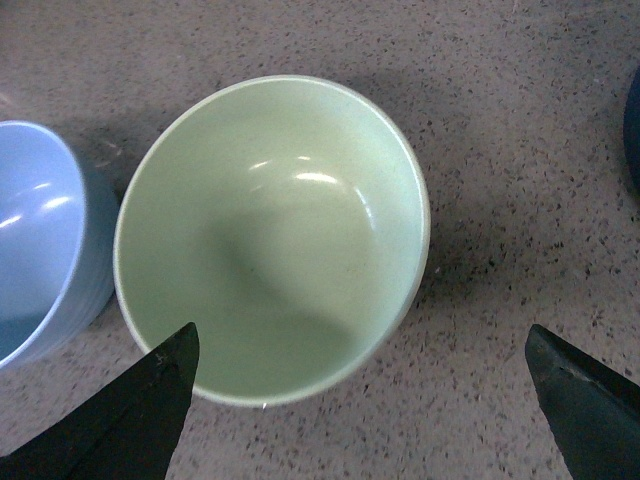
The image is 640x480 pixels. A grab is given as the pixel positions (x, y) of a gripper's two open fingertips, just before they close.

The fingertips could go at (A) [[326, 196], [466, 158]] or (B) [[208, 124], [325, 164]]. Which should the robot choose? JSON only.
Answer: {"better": "A", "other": "slips"}

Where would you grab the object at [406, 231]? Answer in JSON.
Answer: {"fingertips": [[281, 240], [363, 84]]}

